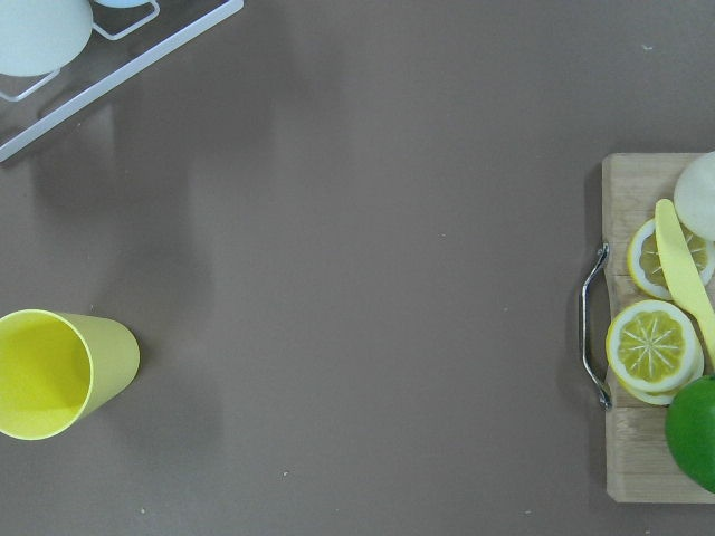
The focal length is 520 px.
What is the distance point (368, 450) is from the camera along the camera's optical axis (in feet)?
1.219

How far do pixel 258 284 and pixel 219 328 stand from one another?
0.043 metres

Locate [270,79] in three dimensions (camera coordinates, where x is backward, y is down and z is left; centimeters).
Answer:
(-38.8, -14.3, 6.5)

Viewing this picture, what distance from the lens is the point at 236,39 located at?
39.0 cm

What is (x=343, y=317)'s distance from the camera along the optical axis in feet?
1.237

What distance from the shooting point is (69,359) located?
1.233 feet

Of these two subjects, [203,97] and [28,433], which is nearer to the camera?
[28,433]

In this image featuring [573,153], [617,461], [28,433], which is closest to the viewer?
[28,433]

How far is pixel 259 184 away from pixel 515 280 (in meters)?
0.199

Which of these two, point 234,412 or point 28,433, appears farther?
point 234,412

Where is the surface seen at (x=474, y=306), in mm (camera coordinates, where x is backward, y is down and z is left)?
(-373, 25, -83)

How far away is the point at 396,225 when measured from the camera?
0.378 m

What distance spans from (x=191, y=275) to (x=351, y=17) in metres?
0.226

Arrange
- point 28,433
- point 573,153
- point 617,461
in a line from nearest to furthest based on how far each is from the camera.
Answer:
point 28,433 → point 617,461 → point 573,153

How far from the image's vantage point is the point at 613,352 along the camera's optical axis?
33.6 cm

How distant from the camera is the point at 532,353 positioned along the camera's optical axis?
370 millimetres

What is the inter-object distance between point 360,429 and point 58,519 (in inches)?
9.14

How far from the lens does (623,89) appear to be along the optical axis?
0.375 m

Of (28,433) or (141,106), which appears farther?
(141,106)

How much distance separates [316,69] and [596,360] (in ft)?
0.957

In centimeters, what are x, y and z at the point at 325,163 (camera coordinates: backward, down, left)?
(-38.3, -7.9, 2.4)

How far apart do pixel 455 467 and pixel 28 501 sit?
31.4 cm

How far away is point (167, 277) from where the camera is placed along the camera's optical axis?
1.261 feet
